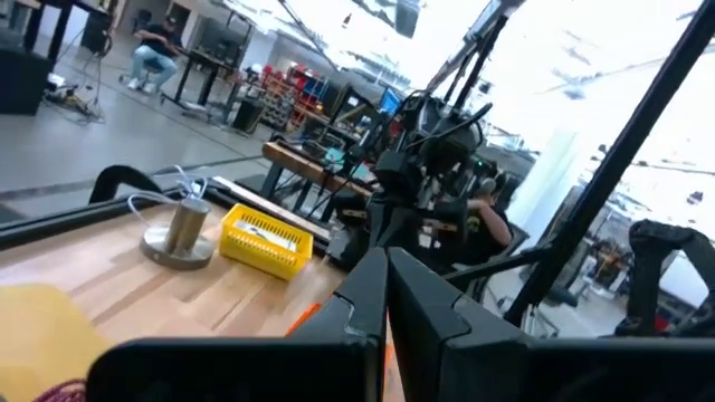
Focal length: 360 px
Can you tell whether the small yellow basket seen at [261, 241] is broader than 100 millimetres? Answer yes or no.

yes

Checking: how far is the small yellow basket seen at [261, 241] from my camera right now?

587 millimetres

